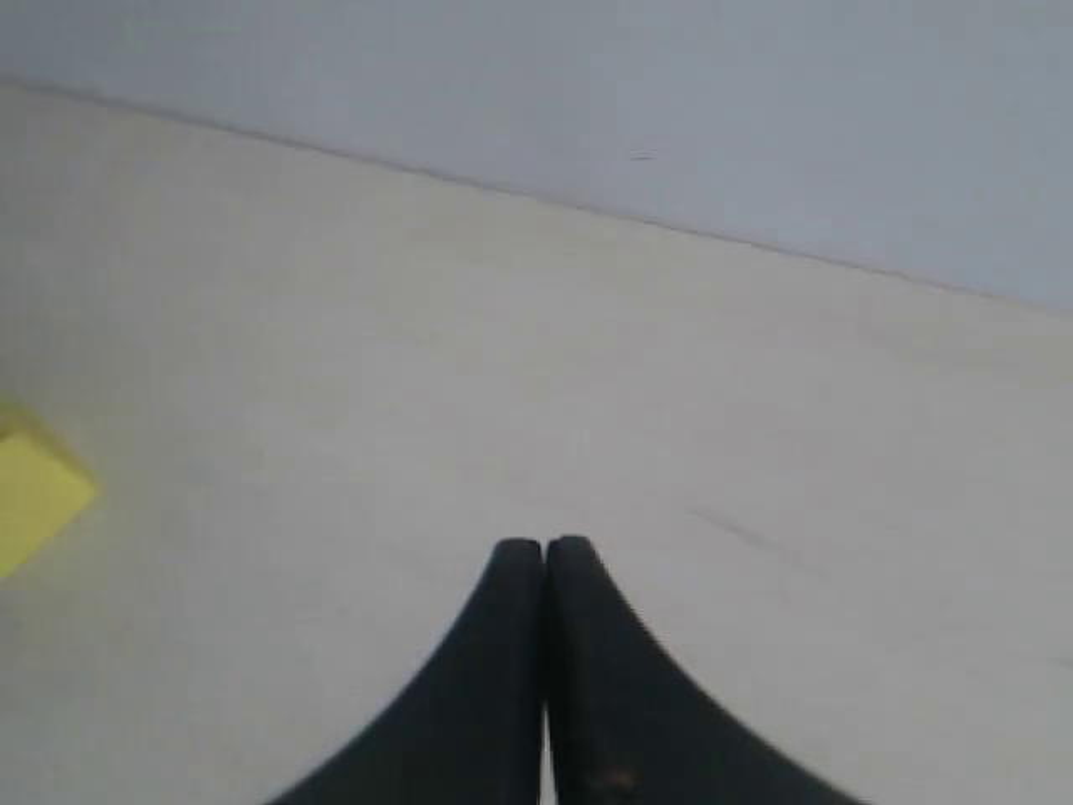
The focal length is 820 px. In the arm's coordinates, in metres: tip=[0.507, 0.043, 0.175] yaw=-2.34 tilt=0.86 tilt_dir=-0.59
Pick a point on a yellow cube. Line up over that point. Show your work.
Yellow cube: pixel (46, 487)
Where the gripper would land: (637, 727)
Offset right in the image ~ -0.253 m
Offset up in the image ~ 0.097 m
Image right, in the arm's axes = (cos(yaw), sin(yaw)) = (cos(-2.34), sin(-2.34)) = (-0.696, -0.718)
Image up, in the arm's axes = (-sin(yaw), cos(yaw)) = (0.718, -0.696)
Move = offset right * image right + offset up * image up = -0.253 * (-0.696, -0.718) + 0.097 * (0.718, -0.696) = (0.246, 0.114) m
Goal = tip + move = (0.507, 0.043) + (0.246, 0.114) = (0.753, 0.157) m
Distance to move = sqrt(0.246**2 + 0.114**2) = 0.271 m
Lined up to begin with (within 0.02 m)? 0.271 >= 0.02, so no
